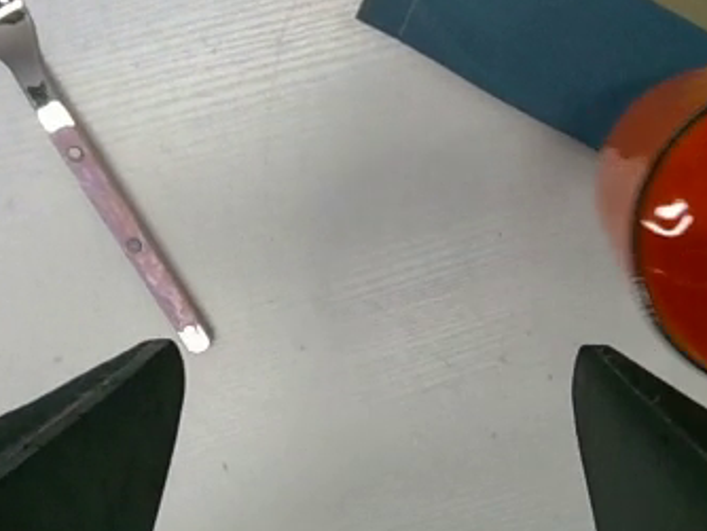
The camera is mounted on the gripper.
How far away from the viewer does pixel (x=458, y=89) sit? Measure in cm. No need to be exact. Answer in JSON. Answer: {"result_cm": 36}
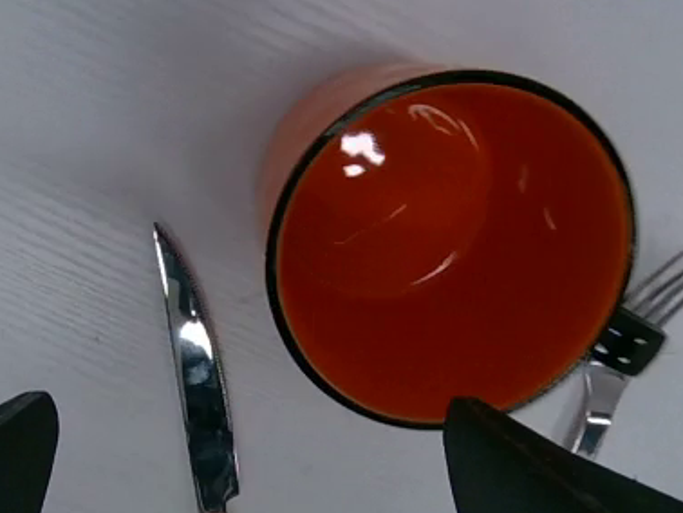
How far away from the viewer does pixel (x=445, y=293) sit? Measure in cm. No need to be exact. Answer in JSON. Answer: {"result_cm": 24}
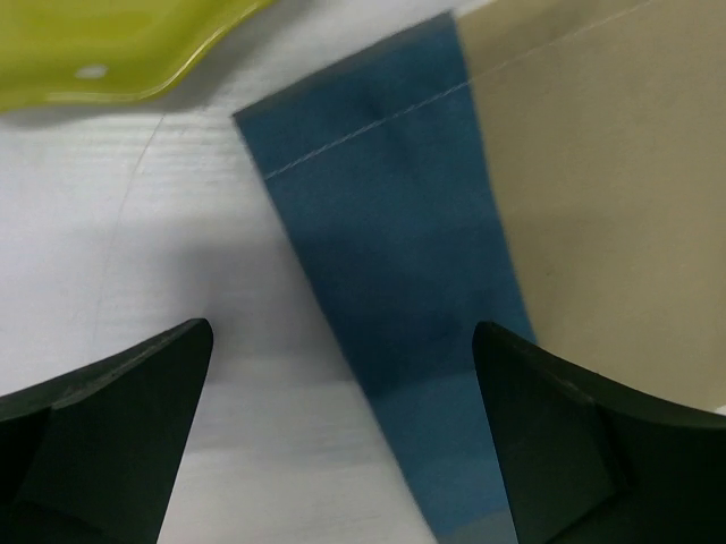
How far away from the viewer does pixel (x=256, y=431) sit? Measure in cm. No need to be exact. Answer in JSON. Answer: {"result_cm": 16}
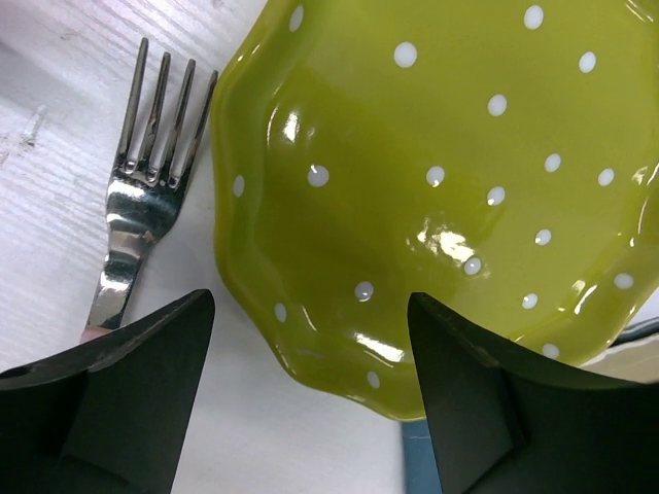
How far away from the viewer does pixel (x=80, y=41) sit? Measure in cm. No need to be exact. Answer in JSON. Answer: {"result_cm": 12}
